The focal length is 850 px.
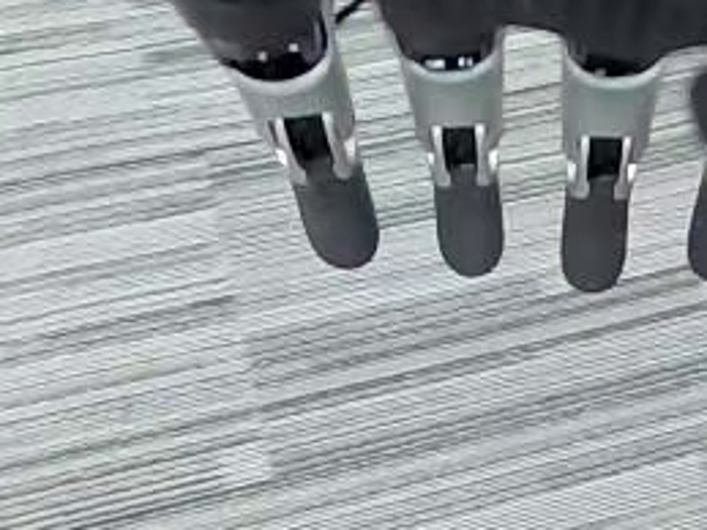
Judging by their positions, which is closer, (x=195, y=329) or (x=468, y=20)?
(x=468, y=20)

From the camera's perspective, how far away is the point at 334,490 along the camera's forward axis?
54.8cm

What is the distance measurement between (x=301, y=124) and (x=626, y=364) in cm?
46.2

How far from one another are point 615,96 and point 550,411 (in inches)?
16.62

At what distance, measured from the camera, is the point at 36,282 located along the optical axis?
64.0 cm

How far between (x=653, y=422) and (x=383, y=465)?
0.184 meters

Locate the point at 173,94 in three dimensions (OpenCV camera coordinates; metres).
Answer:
(-0.127, -0.118, 0.702)

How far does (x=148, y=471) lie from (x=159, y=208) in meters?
0.191

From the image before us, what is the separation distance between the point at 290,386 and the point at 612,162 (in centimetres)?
42.5

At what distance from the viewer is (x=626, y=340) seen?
57.6 cm

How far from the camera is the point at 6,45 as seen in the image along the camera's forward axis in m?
0.736

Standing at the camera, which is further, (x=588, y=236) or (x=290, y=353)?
(x=290, y=353)

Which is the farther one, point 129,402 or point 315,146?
point 129,402

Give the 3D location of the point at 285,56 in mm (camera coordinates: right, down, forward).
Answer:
(-9, -28, 131)

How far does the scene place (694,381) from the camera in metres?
0.555

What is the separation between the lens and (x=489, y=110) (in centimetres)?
17.7

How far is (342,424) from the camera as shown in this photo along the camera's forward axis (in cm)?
56.9

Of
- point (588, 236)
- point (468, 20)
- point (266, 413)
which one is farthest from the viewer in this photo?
point (266, 413)

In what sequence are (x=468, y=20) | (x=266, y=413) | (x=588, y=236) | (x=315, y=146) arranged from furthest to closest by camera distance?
(x=266, y=413), (x=588, y=236), (x=315, y=146), (x=468, y=20)

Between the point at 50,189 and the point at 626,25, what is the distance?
0.626 m

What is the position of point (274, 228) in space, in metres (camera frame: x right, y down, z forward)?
(-0.054, -0.023, 0.643)

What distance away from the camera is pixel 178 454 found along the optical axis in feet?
1.878

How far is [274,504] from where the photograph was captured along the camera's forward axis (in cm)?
55.0
